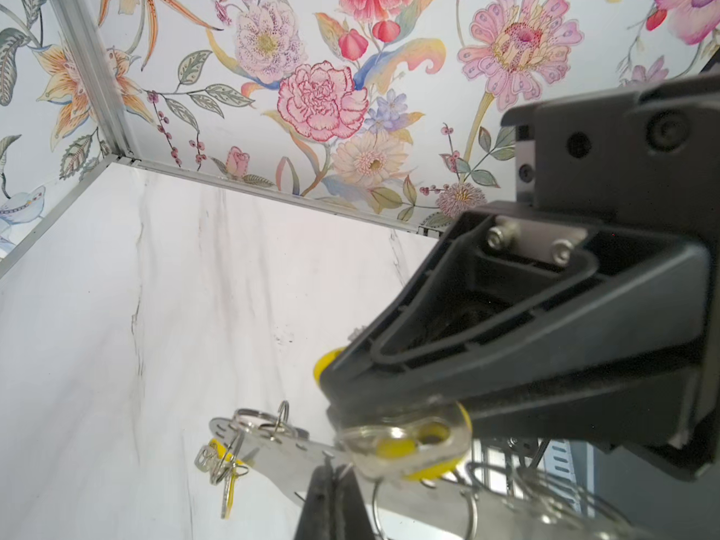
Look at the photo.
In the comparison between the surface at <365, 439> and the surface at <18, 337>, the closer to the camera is the surface at <365, 439>.
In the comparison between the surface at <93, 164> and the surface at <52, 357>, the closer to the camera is the surface at <52, 357>.
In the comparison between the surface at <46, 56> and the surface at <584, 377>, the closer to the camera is the surface at <584, 377>.
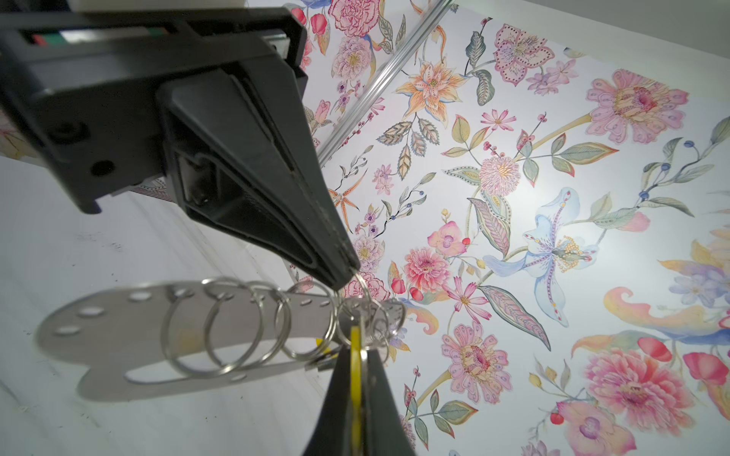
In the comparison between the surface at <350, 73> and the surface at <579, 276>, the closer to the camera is the surface at <579, 276>.
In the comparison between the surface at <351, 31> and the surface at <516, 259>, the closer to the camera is the surface at <516, 259>.
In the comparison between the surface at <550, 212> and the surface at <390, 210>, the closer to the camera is the surface at <550, 212>.
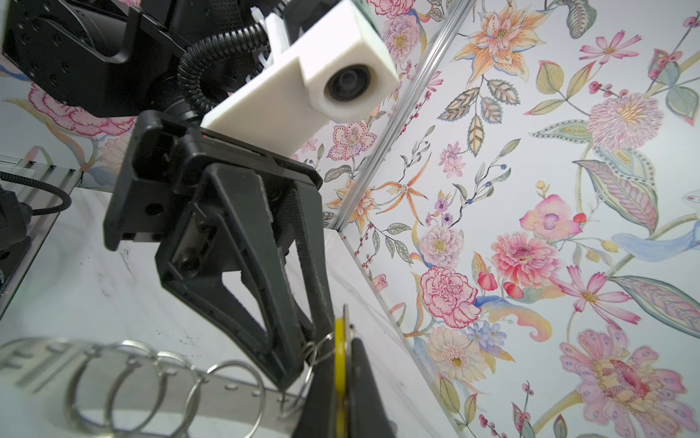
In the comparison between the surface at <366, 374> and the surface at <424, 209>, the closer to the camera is the surface at <366, 374>.
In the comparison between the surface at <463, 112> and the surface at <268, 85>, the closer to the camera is the surface at <268, 85>.
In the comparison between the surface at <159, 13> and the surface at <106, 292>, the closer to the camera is the surface at <159, 13>.
